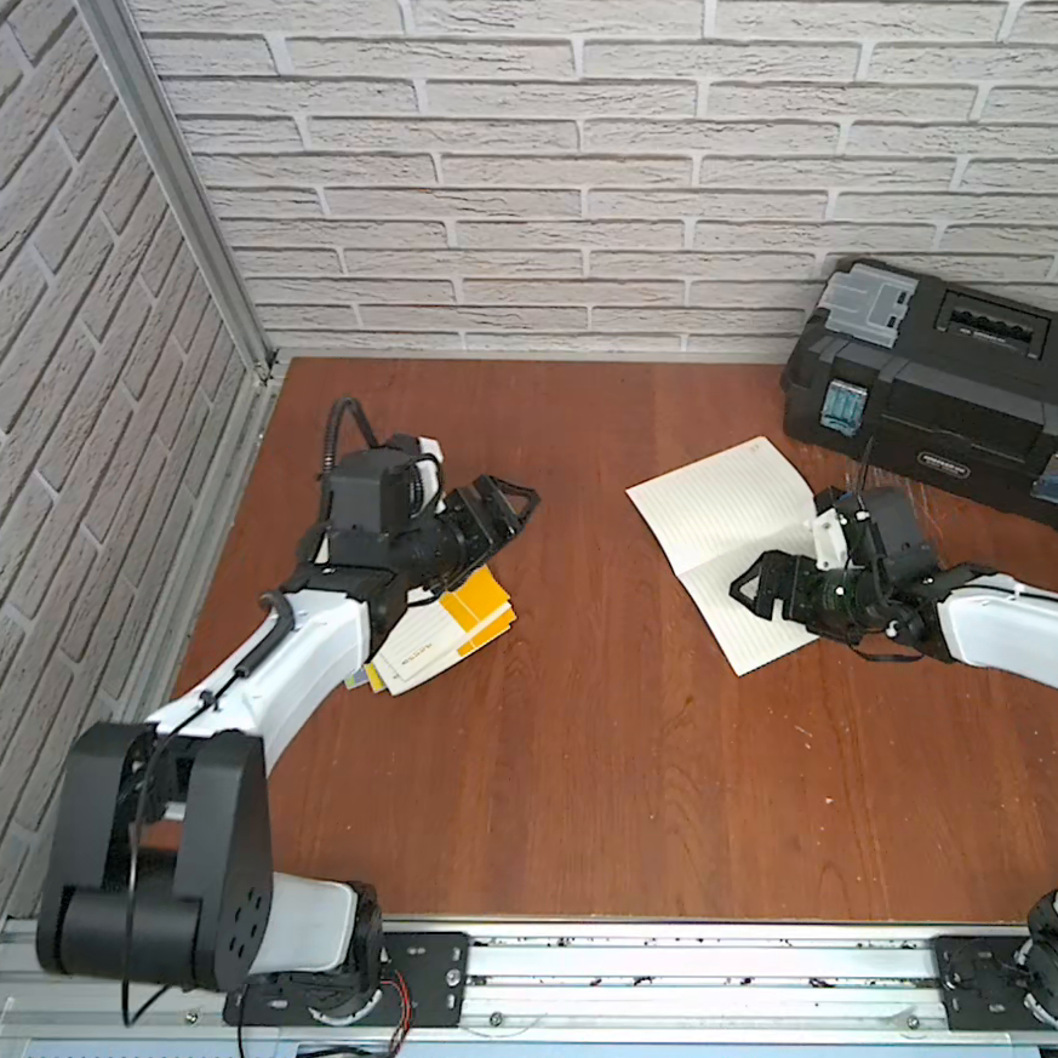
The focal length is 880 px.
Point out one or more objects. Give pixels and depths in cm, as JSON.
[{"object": "black grey toolbox", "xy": [1057, 417], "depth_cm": 94.4}]
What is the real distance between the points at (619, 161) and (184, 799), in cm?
80.9
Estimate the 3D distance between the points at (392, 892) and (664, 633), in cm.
36.5
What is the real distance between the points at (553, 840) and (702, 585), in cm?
31.1
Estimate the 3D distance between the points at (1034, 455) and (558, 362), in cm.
63.2
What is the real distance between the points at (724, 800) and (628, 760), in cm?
10.2
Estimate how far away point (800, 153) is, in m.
1.034
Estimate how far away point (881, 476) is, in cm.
110.7
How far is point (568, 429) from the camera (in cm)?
115.3
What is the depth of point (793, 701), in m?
0.920
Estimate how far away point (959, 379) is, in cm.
97.6
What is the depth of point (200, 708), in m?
0.481
